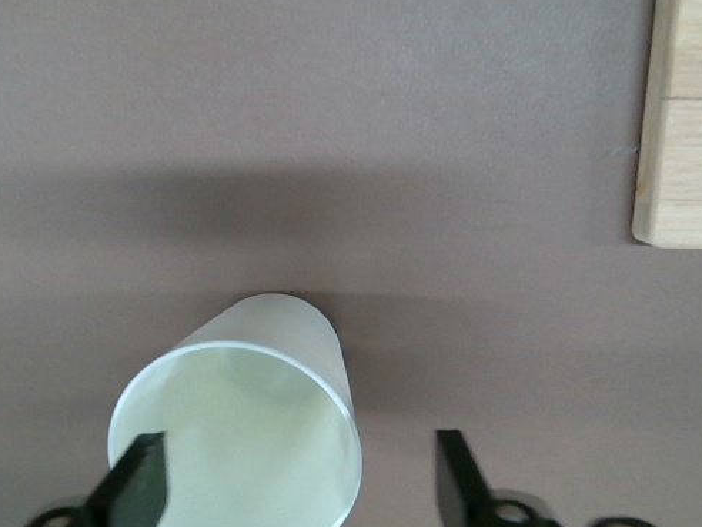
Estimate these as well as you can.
Along the tool axis, the cup located at (251, 452) sits beyond the tool tip by 42 mm.
The up/down offset of the cup located at (251, 452) from the tool axis, in the gripper's frame, is 23 mm down.
Relative to the gripper, the cup located at (251, 452) is on the left.
